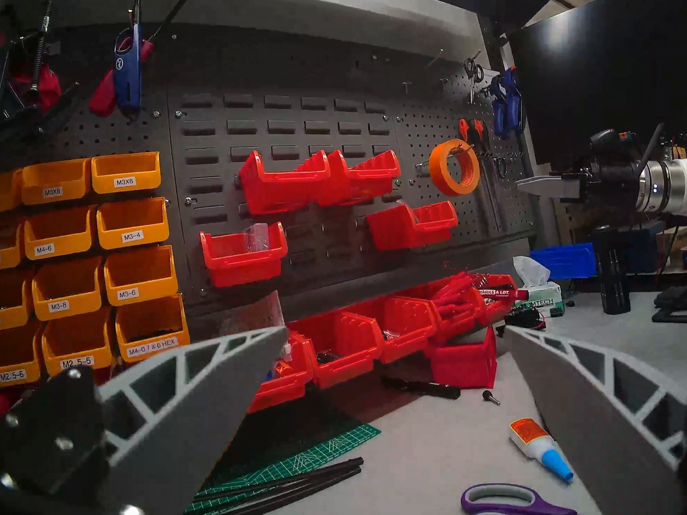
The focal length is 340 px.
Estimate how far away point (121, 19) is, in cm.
56.4
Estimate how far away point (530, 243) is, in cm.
104.3
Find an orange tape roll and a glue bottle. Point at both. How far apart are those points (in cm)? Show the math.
Orange tape roll: at (455, 146), depth ≈ 70.3 cm
Glue bottle: at (526, 432), depth ≈ 36.2 cm
Gap in the image plane ≈ 41.5 cm
Depth gap = 70.3 - 36.2 = 34.1 cm
Total distance = √(gap in the image plane² + depth gap²) = √(41.5² + 34.1²) = 53.7 cm
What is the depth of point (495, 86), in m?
0.91
